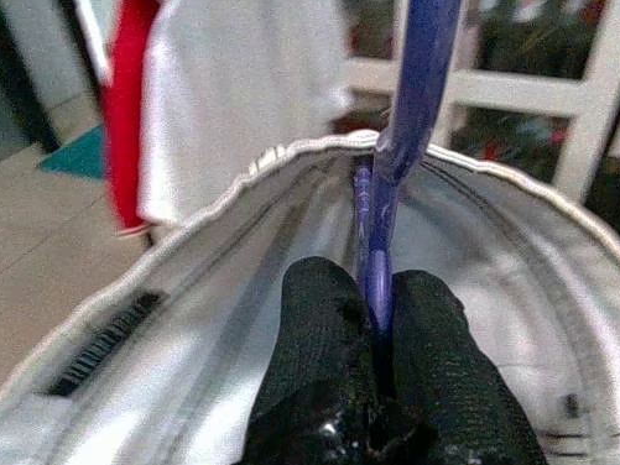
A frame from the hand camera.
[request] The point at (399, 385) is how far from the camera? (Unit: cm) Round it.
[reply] It's roughly 7 centimeters from the lens.
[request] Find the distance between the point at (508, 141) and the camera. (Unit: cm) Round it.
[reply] I'd estimate 94 centimeters.
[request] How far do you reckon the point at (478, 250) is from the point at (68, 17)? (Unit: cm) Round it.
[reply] ~71 centimeters
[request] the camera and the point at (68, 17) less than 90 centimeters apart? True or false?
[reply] True.
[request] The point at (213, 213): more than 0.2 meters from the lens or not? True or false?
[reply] False.
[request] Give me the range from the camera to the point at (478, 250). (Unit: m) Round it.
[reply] Estimated at 0.13 meters.
